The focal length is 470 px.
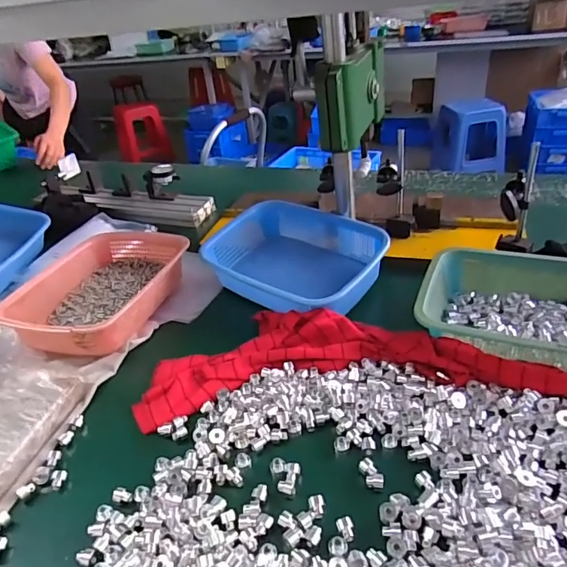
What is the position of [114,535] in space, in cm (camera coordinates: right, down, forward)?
(-16.5, 24.6, 46.3)

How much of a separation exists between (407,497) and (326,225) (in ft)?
1.606

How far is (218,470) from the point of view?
514 mm

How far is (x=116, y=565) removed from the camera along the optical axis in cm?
43.4

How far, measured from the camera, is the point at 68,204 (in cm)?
106.1

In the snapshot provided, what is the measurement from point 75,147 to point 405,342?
1.752m

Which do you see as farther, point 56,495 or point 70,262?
point 70,262

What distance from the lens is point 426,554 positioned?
16.45 inches

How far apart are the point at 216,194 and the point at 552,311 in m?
0.733

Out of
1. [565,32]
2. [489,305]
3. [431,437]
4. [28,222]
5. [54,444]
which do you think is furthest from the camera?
[565,32]

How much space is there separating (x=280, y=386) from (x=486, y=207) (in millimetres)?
584

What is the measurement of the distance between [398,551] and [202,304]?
0.489m

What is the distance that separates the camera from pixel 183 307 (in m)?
0.788

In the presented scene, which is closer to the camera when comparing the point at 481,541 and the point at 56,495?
the point at 481,541

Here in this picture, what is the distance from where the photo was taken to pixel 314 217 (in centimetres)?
85.1

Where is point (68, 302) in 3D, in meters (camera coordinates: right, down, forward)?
(-0.366, 0.033, 0.805)

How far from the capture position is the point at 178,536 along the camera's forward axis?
1.463 ft

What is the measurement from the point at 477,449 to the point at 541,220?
0.544 metres

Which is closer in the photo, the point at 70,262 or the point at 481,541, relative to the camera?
the point at 481,541

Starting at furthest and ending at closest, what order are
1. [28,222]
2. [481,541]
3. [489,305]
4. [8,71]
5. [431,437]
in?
1. [8,71]
2. [28,222]
3. [489,305]
4. [431,437]
5. [481,541]

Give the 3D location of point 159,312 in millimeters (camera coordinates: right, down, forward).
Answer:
(-205, 48, 782)

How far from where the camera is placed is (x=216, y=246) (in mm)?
814

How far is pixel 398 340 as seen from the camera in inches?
24.54
